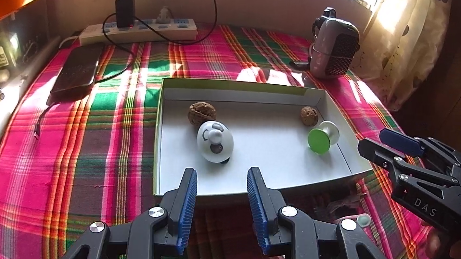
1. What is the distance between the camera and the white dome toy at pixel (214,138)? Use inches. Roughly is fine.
Roughly 8 inches.
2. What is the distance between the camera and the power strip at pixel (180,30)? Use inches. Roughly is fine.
Roughly 15 inches.
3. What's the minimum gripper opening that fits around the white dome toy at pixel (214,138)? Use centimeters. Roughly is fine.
4 centimeters
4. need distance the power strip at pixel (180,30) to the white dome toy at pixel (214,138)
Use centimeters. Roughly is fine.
About 28 centimeters, straight-line.
